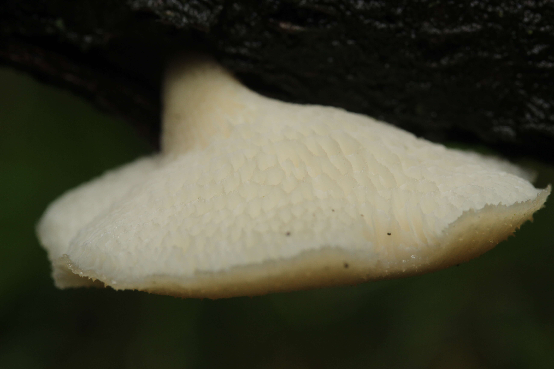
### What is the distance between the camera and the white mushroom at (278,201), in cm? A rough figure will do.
4 cm.

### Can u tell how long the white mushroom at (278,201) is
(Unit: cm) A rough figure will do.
4 cm.

